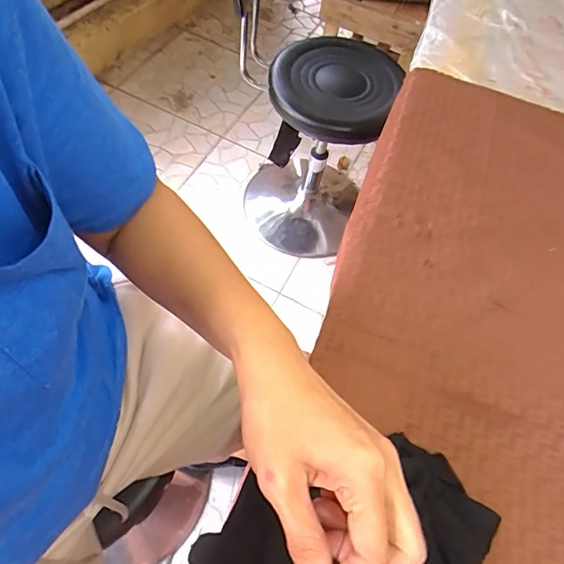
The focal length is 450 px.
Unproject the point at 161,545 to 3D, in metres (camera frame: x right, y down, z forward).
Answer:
(-0.241, 0.526, 0.920)

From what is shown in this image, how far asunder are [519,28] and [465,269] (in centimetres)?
57.1

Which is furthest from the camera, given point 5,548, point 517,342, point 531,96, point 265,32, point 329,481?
point 265,32

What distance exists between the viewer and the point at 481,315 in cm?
49.4

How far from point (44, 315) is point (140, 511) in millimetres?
351

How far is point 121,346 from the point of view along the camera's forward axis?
46.8cm

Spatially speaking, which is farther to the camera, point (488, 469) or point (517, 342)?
point (517, 342)

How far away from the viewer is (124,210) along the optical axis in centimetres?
34.9

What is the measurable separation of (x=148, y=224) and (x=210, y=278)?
87mm

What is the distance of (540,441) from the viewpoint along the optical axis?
1.447ft

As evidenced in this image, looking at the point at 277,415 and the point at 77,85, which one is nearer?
the point at 277,415

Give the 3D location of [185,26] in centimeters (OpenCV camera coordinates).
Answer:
(-39.5, -104.6, 179.2)

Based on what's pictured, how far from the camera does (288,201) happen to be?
1267 millimetres

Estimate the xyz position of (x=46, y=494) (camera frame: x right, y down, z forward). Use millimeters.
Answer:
(-184, 165, 356)

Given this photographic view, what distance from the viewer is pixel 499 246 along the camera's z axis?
54.4 cm

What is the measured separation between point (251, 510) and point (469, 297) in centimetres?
31.6

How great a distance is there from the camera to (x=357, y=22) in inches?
47.62

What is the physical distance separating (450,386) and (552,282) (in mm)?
195

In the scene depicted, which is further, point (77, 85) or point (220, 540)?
point (220, 540)

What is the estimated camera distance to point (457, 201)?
22.23 inches

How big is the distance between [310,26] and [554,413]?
1.831m

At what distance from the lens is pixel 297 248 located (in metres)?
1.308

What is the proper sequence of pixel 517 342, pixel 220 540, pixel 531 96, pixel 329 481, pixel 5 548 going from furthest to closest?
1. pixel 531 96
2. pixel 517 342
3. pixel 220 540
4. pixel 5 548
5. pixel 329 481
